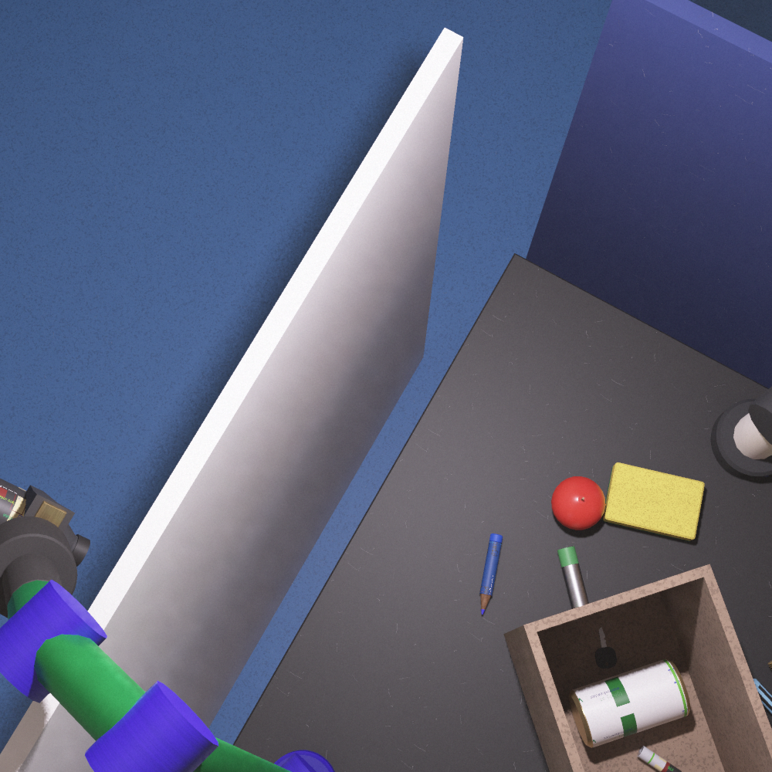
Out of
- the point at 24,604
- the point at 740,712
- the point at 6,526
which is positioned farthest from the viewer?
the point at 740,712

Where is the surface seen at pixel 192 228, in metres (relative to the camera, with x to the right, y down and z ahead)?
(-0.364, -0.297, 2.443)

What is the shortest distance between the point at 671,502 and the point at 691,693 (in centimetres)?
22.1

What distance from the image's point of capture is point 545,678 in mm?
1290

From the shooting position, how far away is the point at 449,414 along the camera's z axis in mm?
1576

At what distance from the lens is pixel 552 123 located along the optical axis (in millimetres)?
2493

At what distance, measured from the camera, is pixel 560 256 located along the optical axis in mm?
1948

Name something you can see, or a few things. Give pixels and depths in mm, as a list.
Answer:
- battery (655, 760): 1468 mm
- sponge (653, 502): 1526 mm

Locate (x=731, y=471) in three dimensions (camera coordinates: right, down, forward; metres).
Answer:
(0.411, 0.102, 1.546)

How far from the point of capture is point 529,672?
1380mm

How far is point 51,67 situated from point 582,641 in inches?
63.69

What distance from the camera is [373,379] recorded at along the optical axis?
1.885 metres

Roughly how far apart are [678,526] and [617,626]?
0.451 ft

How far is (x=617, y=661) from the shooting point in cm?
150.7

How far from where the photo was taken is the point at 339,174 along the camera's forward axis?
8.097 ft

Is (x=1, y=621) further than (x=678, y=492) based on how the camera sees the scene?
Yes

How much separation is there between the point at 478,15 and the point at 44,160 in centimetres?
88.6

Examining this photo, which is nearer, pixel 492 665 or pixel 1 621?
pixel 492 665
